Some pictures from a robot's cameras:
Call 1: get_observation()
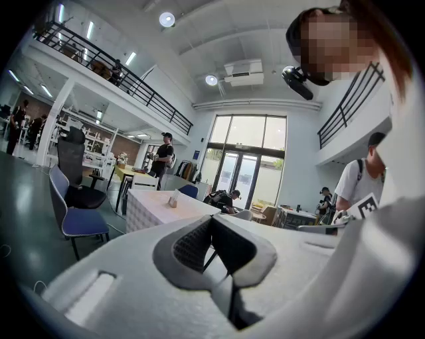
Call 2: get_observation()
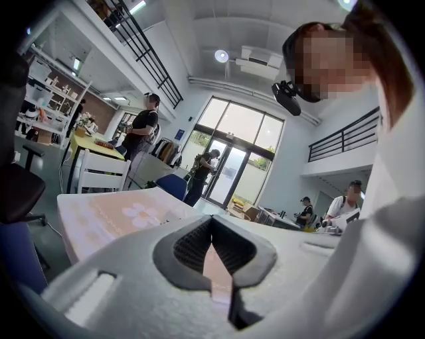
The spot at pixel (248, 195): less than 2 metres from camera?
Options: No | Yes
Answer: No
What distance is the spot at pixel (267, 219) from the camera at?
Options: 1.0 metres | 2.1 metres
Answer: 2.1 metres
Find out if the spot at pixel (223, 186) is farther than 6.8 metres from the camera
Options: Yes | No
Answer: No
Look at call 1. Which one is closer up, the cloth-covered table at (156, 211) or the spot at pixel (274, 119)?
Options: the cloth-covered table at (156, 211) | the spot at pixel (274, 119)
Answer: the cloth-covered table at (156, 211)
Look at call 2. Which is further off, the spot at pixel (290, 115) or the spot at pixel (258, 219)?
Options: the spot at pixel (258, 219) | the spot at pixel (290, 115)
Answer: the spot at pixel (290, 115)
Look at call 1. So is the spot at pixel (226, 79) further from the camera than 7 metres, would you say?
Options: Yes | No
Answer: No
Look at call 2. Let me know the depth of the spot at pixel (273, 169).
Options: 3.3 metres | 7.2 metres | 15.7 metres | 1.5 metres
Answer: 3.3 metres
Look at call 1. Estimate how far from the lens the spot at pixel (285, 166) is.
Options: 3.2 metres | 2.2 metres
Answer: 3.2 metres
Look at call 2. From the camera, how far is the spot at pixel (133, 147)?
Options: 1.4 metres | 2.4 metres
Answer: 1.4 metres
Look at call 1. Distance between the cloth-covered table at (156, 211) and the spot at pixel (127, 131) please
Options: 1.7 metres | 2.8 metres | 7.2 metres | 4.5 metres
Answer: 7.2 metres
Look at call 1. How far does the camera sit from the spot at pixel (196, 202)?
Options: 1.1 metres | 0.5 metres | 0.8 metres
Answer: 1.1 metres
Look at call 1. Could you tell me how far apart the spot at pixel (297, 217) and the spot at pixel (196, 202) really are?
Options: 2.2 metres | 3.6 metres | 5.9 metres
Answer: 2.2 metres
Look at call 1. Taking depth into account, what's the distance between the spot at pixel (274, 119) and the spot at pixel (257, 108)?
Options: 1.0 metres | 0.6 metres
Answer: 1.0 metres
